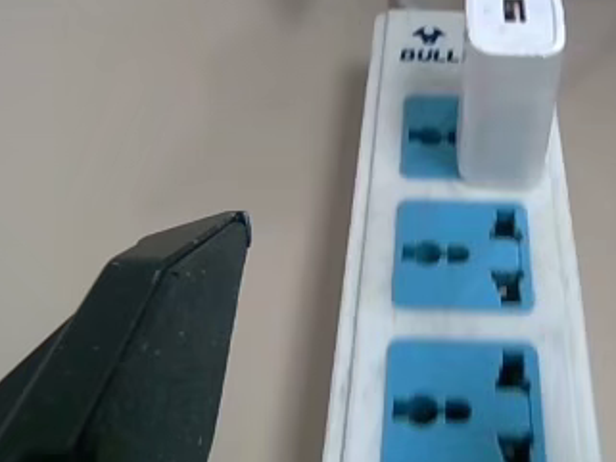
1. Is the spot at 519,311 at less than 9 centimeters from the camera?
no
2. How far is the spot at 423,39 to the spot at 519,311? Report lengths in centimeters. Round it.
Somewhere around 11 centimeters.
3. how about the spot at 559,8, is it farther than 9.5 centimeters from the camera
yes
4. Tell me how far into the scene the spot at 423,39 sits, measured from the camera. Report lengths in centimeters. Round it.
I'd say 25 centimeters.
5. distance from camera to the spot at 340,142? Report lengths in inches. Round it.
Somewhere near 11 inches.
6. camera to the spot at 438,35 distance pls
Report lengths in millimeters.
It's roughly 246 millimeters from the lens.
